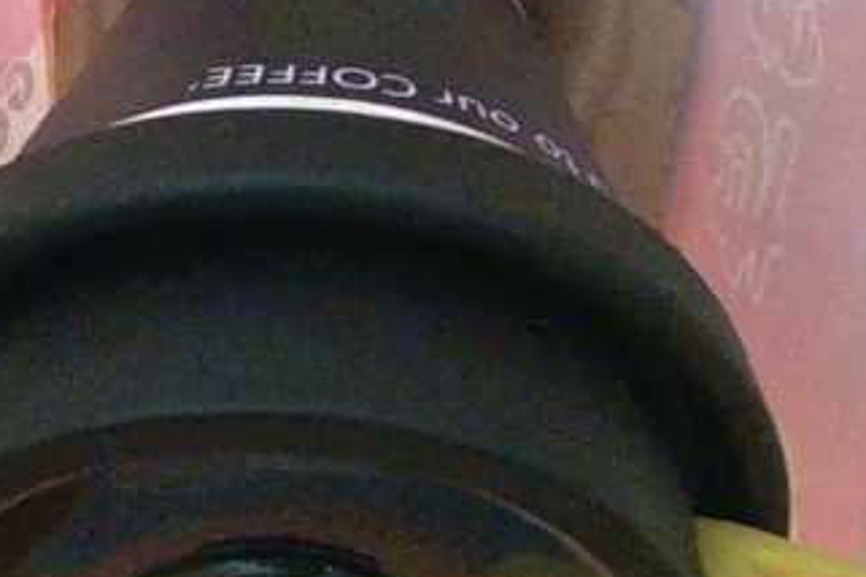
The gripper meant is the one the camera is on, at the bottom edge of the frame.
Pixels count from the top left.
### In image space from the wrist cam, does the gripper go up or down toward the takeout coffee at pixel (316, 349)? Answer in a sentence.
In image space, the end effector points at the takeout coffee at pixel (316, 349) after moving up.

